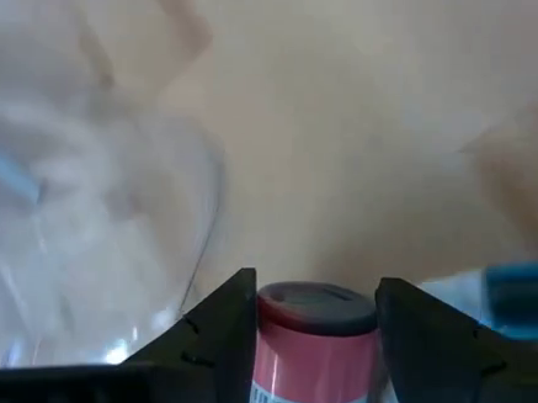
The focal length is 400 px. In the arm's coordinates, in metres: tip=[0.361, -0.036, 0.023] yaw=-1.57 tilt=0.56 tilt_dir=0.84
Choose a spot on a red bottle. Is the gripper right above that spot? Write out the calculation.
Red bottle: pixel (307, 362)
Going straight down, the gripper lands at: (324, 290)
Gap right in the image ~ 0.001 m
Gap up in the image ~ -0.015 m
Image right, in the arm's axes = (cos(yaw), sin(yaw)) = (cos(-1.57), sin(-1.57)) = (0.001, -1.000)
Image up, in the arm's axes = (-sin(yaw), cos(yaw)) = (1.000, 0.001)
Move = gap right * image right + gap up * image up = 0.001 * (0.001, -1.000) + (-0.015) * (1.000, 0.001) = (-0.015, -0.001) m
New position = tip + move = (0.361, -0.036) + (-0.015, -0.001) = (0.346, -0.037) m
Length of the move = sqrt((-0.015)**2 + (-0.001)**2) = 0.015 m
Lined up (within 0.02 m)? 0.015 < 0.02, so yes
